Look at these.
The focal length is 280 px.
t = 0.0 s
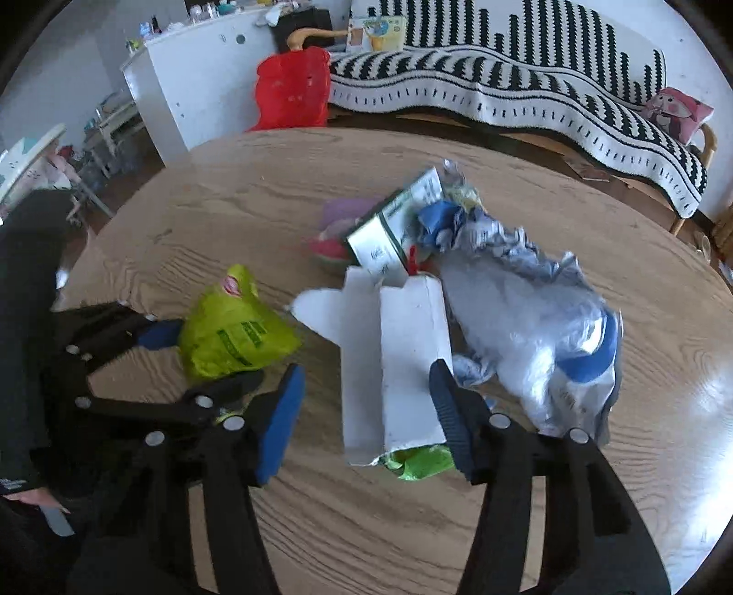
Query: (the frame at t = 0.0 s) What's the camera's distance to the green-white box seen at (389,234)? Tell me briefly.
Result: Looks like 18.0 cm.
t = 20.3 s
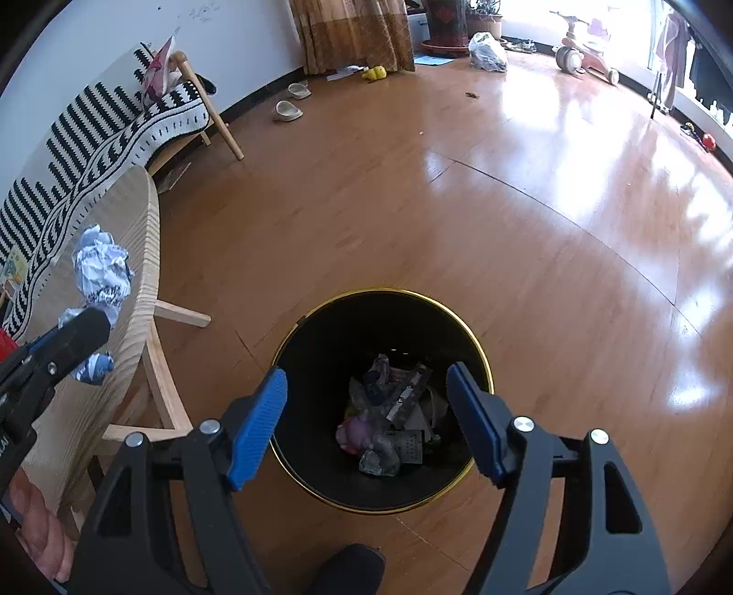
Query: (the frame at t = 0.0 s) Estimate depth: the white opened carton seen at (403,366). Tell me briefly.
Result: About 12.9 cm from the camera.
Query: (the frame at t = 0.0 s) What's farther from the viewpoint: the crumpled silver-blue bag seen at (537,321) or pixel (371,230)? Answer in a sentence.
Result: That would be pixel (371,230).
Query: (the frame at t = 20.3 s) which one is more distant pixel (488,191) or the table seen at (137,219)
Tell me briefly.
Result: pixel (488,191)
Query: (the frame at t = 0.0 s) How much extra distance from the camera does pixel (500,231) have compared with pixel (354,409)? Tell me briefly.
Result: by 2.7 cm
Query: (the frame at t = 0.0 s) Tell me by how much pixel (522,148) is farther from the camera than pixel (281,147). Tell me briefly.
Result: Approximately 68.5 cm.
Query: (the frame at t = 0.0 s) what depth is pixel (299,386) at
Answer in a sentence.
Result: I'd estimate 11.1 cm.
